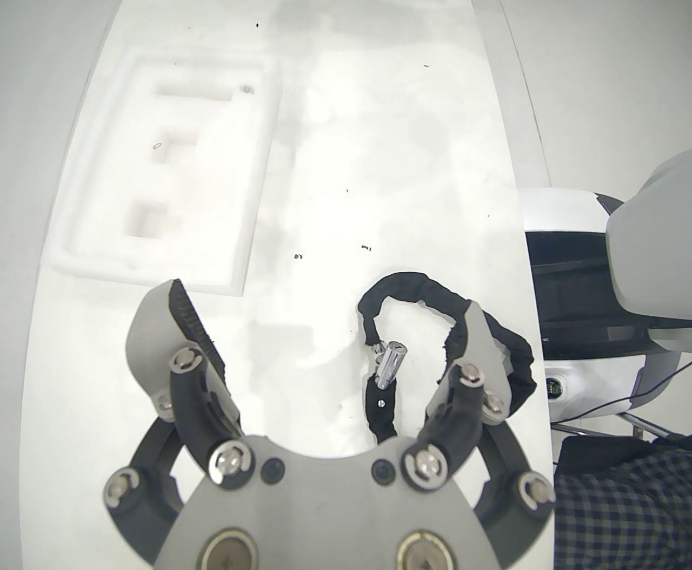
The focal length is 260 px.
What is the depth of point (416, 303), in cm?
29.8
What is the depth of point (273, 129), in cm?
33.2
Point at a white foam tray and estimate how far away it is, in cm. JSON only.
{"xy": [159, 198], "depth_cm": 27.6}
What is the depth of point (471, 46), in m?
0.388
